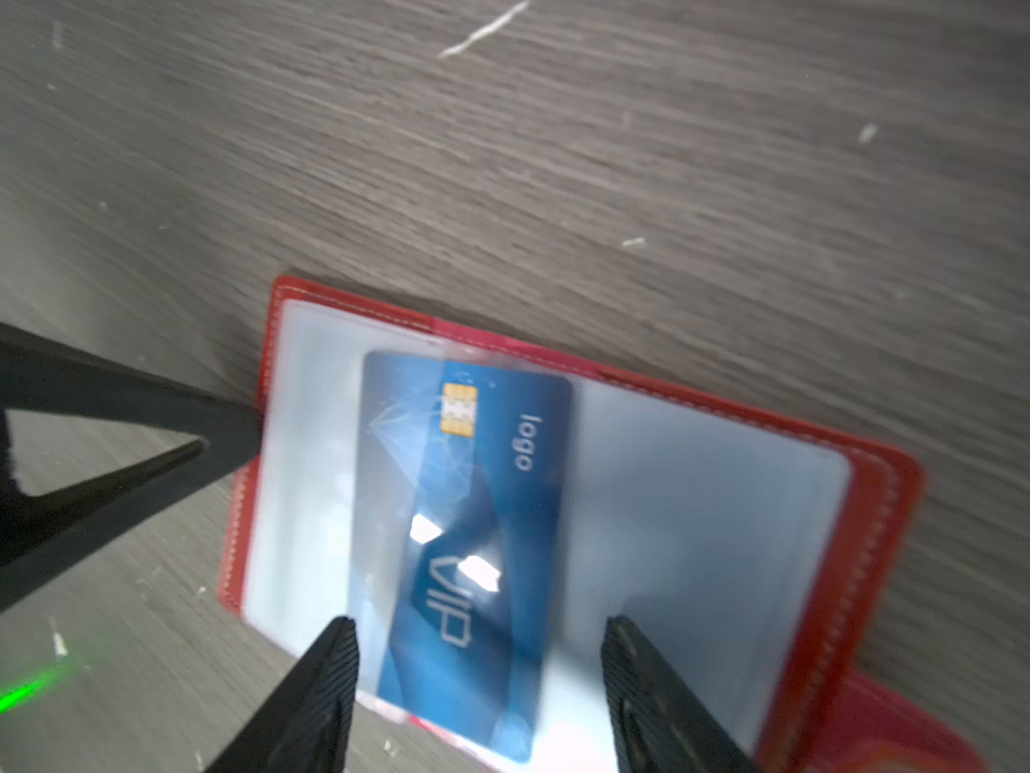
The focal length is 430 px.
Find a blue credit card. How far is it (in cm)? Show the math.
Location: (467, 428)
Endpoints: (431, 721), (470, 365)
Size in the image = √((470 - 431)² + (721 - 365)²) = 358 px
Real size ≈ 8.4 cm
Depth = focal length × real size / size in the image = 430 × 8.4 / 358 = 10.1 cm
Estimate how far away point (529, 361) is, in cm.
10.2
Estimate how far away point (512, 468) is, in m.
0.098
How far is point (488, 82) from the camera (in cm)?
10.1
